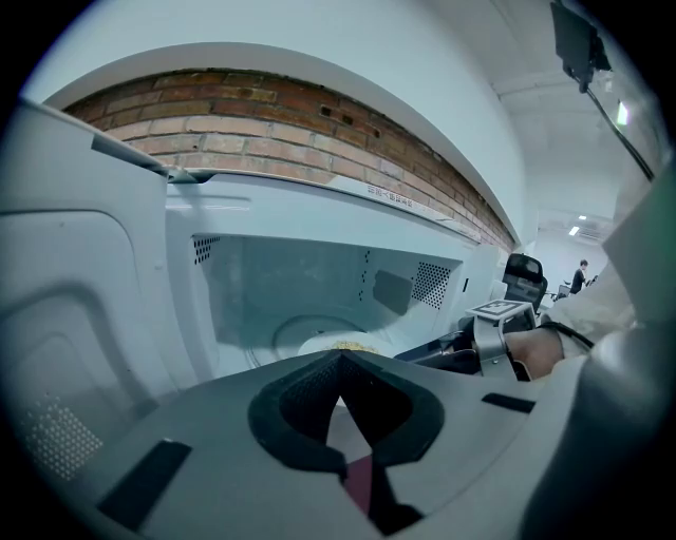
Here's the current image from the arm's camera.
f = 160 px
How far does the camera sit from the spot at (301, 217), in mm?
Roughly 88 mm from the viewpoint.
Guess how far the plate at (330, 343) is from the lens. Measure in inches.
10.5 in from the camera.
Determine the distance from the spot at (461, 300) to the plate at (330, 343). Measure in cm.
roughly 23.0 cm
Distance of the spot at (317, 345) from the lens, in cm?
The spot at (317, 345) sits about 25.8 cm away.
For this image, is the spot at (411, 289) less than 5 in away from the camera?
nope
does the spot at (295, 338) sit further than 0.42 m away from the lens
nope
